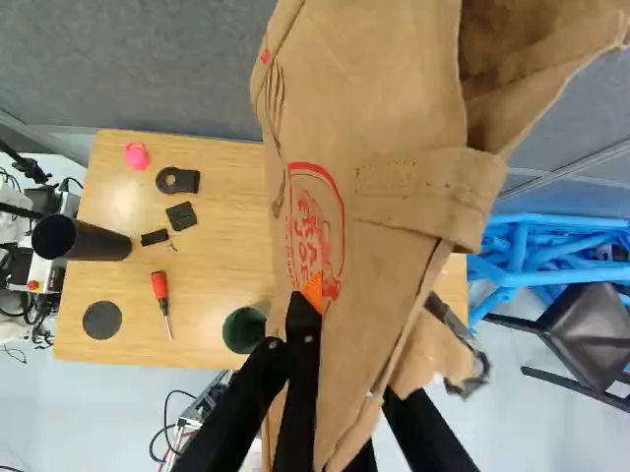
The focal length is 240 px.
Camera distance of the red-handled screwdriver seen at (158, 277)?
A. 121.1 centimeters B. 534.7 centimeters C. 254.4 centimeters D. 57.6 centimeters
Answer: D.
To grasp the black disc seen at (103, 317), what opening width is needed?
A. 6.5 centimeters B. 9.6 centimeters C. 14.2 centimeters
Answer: B.
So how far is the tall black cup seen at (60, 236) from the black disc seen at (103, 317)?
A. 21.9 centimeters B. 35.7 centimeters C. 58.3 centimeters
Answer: A.
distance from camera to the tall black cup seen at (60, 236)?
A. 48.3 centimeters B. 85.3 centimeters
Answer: A.
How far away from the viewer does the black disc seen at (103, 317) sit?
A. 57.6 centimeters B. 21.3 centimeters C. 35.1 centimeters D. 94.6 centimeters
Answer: A.
